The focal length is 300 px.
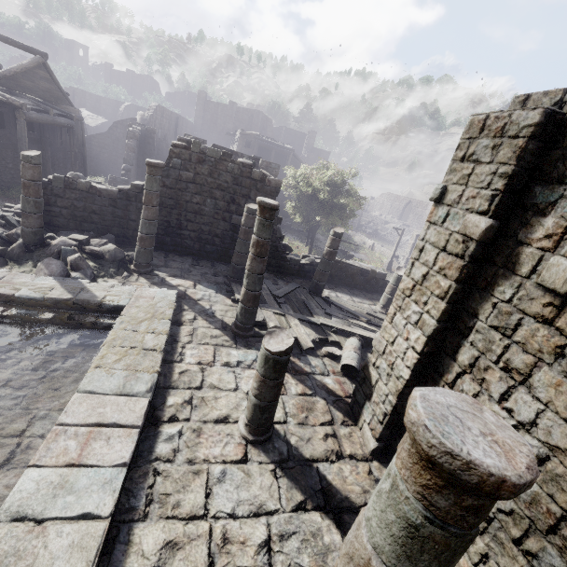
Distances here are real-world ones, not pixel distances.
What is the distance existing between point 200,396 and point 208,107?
5284 cm

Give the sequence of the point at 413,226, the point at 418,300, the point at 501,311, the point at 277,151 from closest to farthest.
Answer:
1. the point at 501,311
2. the point at 418,300
3. the point at 277,151
4. the point at 413,226

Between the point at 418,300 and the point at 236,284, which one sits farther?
the point at 236,284

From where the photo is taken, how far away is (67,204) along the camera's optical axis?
12009 millimetres

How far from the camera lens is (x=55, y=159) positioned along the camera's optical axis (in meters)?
22.4

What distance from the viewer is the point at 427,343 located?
518 centimetres

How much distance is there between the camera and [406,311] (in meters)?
5.76

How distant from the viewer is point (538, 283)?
3.83 m

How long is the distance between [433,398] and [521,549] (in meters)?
3.82

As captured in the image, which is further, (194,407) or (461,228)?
(194,407)

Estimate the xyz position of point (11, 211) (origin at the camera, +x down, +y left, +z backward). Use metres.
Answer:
(-2.85, 10.68, -11.75)

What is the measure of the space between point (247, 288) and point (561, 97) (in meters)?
6.98

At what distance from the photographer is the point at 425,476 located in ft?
5.05

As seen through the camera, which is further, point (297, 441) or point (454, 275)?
point (297, 441)

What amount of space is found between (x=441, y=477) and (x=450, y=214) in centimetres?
458

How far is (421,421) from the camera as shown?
152cm

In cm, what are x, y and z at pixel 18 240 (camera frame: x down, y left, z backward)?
(-144, 877, -991)

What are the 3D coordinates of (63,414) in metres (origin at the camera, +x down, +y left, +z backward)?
(2.10, 3.52, -4.85)

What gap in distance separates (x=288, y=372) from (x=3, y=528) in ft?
18.4

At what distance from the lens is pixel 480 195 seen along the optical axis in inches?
177

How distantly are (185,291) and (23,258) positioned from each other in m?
5.07

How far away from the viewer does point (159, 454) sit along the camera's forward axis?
5034mm

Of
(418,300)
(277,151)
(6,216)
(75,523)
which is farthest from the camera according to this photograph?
(277,151)
